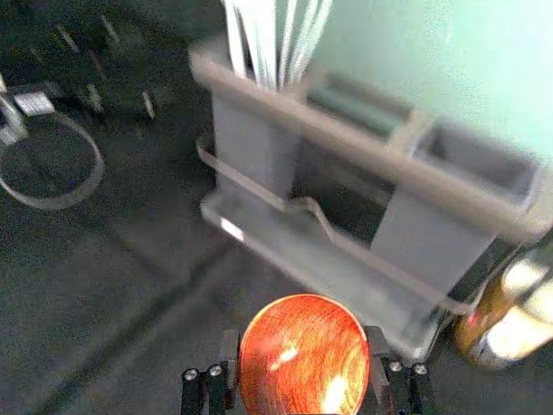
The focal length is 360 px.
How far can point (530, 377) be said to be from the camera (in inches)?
11.42

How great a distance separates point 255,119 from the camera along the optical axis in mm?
247

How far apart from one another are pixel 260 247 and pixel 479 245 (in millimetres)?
199

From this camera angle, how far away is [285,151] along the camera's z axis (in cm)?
28.1

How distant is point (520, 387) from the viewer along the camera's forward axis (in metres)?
0.28

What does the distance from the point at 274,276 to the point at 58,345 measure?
18.6 centimetres

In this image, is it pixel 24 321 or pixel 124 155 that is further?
pixel 124 155

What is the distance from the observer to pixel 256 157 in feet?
0.91

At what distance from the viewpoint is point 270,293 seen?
1.060 ft

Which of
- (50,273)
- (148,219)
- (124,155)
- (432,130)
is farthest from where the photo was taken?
(124,155)

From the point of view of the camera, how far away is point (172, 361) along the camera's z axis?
28.0 centimetres

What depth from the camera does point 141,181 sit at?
0.41m

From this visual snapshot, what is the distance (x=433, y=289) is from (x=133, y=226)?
0.927 feet

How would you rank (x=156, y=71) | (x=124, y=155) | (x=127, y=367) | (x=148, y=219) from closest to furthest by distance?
(x=127, y=367) → (x=148, y=219) → (x=124, y=155) → (x=156, y=71)

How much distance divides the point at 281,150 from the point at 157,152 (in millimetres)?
221

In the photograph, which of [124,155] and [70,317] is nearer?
[70,317]

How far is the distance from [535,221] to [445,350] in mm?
166

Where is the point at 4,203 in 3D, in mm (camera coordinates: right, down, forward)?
(-284, -4, 370)

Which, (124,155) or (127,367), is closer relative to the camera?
(127,367)

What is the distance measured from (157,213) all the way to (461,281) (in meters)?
0.29

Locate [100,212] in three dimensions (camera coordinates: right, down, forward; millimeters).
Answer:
(-184, 5, 372)

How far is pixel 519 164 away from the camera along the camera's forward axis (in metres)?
0.20

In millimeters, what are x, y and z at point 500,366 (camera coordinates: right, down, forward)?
(178, 127, 279)
